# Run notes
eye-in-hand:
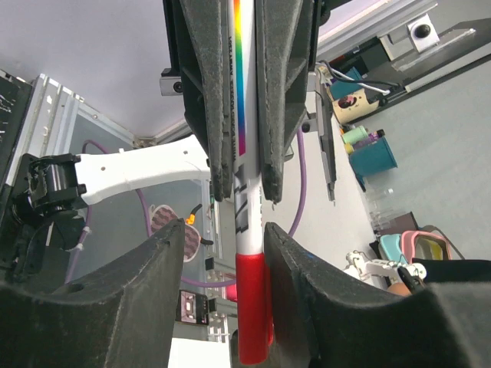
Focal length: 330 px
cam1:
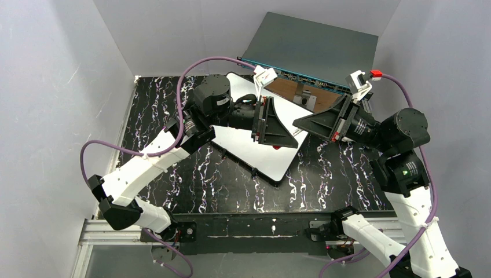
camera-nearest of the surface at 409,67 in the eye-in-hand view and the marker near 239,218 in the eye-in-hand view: the marker near 239,218 in the eye-in-hand view
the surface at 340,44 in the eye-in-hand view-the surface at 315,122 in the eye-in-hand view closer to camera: the surface at 340,44 in the eye-in-hand view
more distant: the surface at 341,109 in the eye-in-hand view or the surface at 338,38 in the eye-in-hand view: the surface at 341,109 in the eye-in-hand view
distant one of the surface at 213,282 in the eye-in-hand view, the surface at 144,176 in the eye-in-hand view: the surface at 213,282 in the eye-in-hand view
